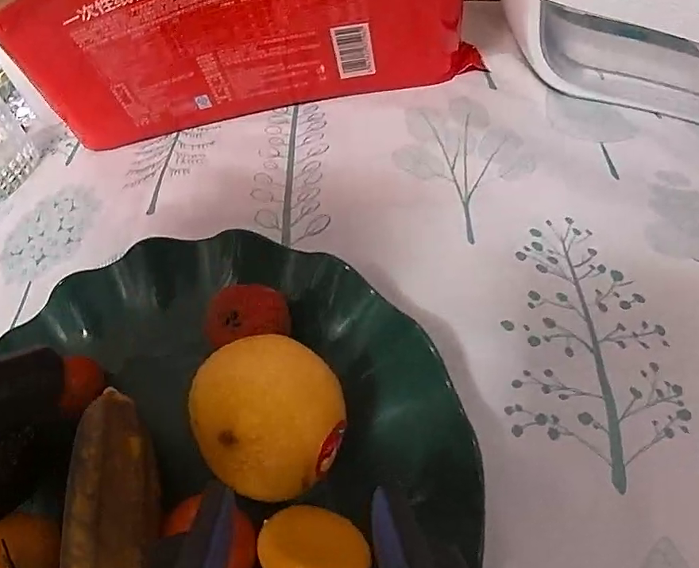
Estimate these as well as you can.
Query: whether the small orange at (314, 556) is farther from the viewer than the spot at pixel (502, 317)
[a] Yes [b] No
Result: [b]
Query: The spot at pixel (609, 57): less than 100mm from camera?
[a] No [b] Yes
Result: [a]
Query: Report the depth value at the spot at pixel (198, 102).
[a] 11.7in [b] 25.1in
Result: [a]
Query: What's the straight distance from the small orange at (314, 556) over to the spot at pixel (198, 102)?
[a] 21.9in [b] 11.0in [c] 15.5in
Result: [b]
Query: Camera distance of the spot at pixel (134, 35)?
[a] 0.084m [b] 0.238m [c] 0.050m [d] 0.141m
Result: [b]
